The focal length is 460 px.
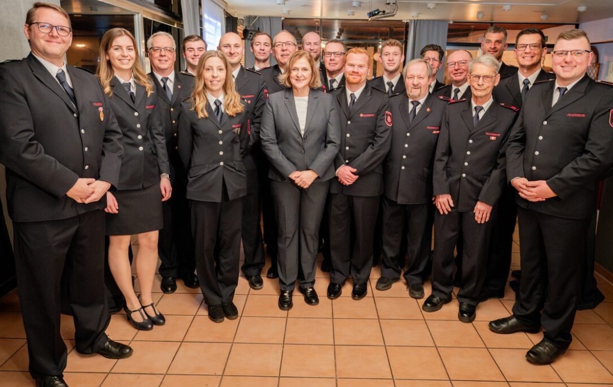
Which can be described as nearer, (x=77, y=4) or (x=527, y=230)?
(x=527, y=230)

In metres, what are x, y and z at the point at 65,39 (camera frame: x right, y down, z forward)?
(-1.19, -0.76, 2.29)

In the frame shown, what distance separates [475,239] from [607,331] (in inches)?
42.3

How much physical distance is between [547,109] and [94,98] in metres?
2.56

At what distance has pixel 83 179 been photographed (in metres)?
2.34

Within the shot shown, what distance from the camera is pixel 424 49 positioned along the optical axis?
470 cm

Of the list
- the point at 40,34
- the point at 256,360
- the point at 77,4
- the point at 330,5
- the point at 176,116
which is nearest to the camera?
the point at 40,34

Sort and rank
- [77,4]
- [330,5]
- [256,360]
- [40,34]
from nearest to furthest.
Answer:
[40,34] → [256,360] → [77,4] → [330,5]

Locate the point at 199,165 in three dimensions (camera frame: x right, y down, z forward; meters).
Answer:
(-0.71, -0.19, 3.06)

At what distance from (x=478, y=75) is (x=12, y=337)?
3458 millimetres

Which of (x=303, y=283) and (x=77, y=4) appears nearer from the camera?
(x=303, y=283)

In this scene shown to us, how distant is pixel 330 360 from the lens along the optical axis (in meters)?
2.77

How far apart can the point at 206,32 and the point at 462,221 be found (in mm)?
7824

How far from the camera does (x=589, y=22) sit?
13147 mm

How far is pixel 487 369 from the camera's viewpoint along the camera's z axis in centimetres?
271

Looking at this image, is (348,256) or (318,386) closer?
(318,386)

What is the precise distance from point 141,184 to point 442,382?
7.00 ft

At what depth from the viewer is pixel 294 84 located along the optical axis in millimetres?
3209

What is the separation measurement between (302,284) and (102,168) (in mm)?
1720

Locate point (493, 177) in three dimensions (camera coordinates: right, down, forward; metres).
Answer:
(1.22, -0.11, 3.04)

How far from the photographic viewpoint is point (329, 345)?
2.94 meters

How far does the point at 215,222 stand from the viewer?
10.4 feet

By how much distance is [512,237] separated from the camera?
11.7 ft
